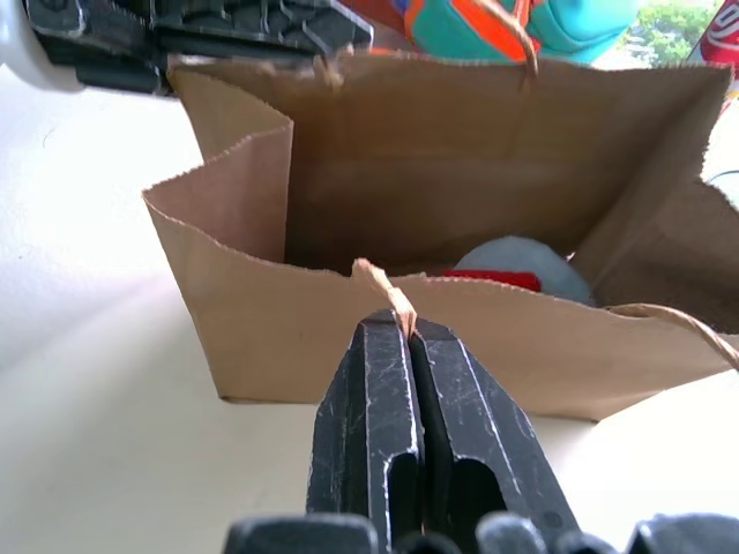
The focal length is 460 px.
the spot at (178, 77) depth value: 15 cm.
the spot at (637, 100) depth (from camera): 17 cm.
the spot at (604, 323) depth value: 13 cm.
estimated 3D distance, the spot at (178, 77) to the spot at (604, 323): 15 cm.
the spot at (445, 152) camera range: 20 cm.
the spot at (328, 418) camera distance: 7 cm.
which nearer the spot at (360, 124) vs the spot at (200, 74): The spot at (200, 74).
